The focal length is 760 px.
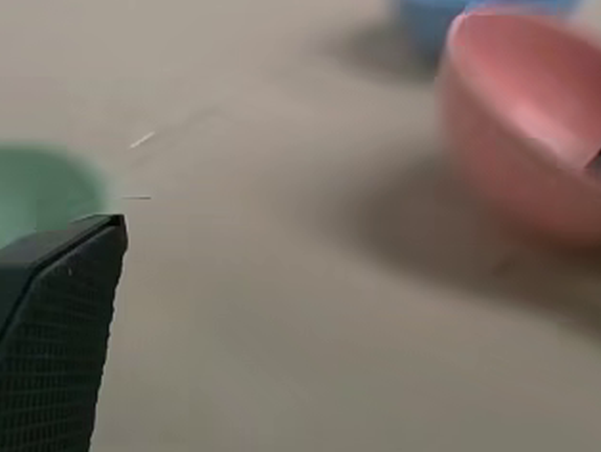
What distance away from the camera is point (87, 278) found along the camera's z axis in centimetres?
8.8

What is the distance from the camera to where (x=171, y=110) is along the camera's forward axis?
1.508ft

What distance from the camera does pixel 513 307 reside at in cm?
29.6

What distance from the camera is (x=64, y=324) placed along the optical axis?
3.14 inches

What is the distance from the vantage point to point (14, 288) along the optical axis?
7.2cm
